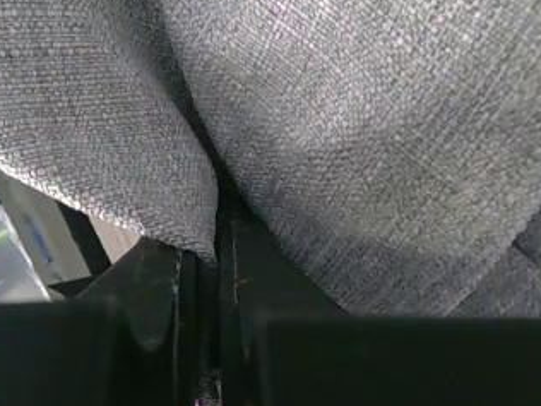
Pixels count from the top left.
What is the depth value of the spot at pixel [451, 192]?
10.0 centimetres.
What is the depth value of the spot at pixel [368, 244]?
11.4 centimetres.
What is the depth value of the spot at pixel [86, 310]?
3.8 centimetres.
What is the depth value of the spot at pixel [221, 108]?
12.3 centimetres.
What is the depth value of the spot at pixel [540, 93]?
8.5 centimetres.
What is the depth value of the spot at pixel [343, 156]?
10.8 centimetres.
